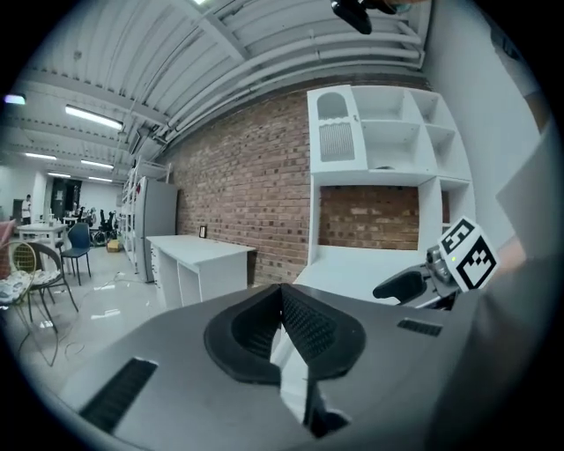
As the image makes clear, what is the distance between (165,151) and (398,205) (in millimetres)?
4303

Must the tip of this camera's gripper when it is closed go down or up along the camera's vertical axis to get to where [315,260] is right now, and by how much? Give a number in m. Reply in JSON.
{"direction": "down", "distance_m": 0.184}

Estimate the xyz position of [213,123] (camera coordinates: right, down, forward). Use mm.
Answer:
(-1009, -1488, 1606)

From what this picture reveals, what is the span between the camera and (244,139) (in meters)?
1.328

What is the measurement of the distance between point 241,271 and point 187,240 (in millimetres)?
754

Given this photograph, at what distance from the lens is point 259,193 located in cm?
122.6

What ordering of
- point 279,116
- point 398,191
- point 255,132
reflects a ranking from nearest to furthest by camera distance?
1. point 398,191
2. point 279,116
3. point 255,132

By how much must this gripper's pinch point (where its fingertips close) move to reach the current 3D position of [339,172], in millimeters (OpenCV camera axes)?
(310, -323, 547)

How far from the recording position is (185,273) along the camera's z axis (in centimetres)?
86.4

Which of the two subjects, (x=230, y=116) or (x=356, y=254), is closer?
(x=356, y=254)

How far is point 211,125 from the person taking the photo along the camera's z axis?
163.1cm

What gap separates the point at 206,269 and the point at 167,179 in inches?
93.51

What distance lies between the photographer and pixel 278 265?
1130mm

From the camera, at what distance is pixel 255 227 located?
1.236 meters

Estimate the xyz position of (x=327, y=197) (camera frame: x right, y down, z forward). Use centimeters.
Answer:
(35.5, -18.6, 96.8)

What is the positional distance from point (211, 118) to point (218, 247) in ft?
6.685

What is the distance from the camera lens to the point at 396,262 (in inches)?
26.72

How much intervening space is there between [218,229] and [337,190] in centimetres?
129.7

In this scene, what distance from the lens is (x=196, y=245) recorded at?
109.5 centimetres

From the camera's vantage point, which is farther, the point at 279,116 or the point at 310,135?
the point at 279,116

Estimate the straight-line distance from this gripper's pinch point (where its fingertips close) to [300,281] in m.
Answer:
0.407

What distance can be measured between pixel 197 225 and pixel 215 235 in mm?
399

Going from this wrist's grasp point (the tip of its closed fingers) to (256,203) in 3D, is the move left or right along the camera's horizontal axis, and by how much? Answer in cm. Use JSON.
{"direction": "left", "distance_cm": 23.3}

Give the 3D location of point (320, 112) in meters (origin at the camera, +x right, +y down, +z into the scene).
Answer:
(0.253, -0.704, 0.687)

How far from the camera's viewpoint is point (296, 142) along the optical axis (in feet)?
3.554

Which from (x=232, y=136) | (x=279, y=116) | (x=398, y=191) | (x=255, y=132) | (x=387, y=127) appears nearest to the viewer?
(x=387, y=127)

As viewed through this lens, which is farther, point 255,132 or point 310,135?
point 255,132
